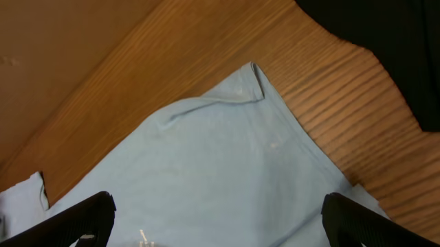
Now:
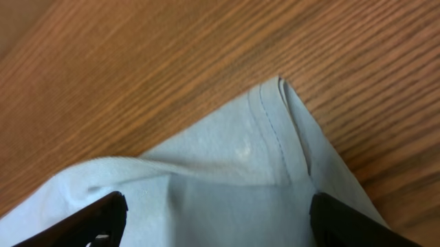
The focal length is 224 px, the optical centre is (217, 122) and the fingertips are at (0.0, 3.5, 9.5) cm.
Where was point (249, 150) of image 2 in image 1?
[241, 90]
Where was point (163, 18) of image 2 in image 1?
[196, 38]
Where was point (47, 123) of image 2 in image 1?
[136, 95]
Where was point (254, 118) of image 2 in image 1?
[243, 78]
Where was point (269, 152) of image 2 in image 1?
[249, 90]
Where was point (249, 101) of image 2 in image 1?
[240, 72]
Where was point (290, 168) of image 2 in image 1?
[257, 95]
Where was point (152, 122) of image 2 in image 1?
[195, 86]
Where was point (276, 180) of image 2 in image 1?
[251, 100]
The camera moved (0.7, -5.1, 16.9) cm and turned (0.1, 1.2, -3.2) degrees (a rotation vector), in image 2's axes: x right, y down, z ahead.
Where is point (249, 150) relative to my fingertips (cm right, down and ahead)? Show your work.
Same point in image 1: (241, 90)
Lens distortion: small
Without the rotation = (241, 90) rotated by (-0.1, -1.2, 3.2) degrees = (238, 92)
Disparity in y = 92 - 150 = -58 px
Pixels from centre = 92 - 122 = -30 px
Depth = (focal length * move down - pixels from centre * move ahead) / disparity = (224 * (-5.1) - (-30) * 16.9) / (-58) = (-1142.4 - (-507)) / (-58) = -635.4 / (-58) = 11.0 cm
Right of the camera = (x - centre x) * depth / focal length = (249 - 217) * 11.0 / 224 = 1.6 cm
Down from the camera = (y - centre y) * depth / focal length = (150 - 122) * 11.0 / 224 = 1.4 cm
Offset = (right, down, depth) - fingertips = (1.6, 1.4, 11.0) - (0.0, 3.5, 9.5) = (1.6, -2.1, 1.5) cm
Between the fingers? no
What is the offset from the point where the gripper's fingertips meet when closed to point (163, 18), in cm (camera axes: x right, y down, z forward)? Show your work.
Same point in image 1: (196, 38)
Lens distortion: small
Without the rotation = (196, 38) rotated by (-0.1, -1.2, 3.2) degrees = (196, 37)
Disparity in x = 196 - 163 = 33 px
Pixels from centre = 196 - 217 = -21 px
Depth = (focal length * move right - pixels from centre * move ahead) / disparity = (224 * 0.7 - (-21) * 16.9) / 33 = (156.8 - (-354.9)) / 33 = 511.7 / 33 = 15.5 cm
Right of the camera = (x - centre x) * depth / focal length = (163 - 217) * 15.5 / 224 = -3.7 cm
Down from the camera = (y - centre y) * depth / focal length = (18 - 122) * 15.5 / 224 = -7.2 cm
Offset = (right, down, depth) - fingertips = (-3.7, -7.2, 15.5) - (0.0, 3.5, 9.5) = (-3.7, -10.7, 6.0) cm
Between the fingers? no
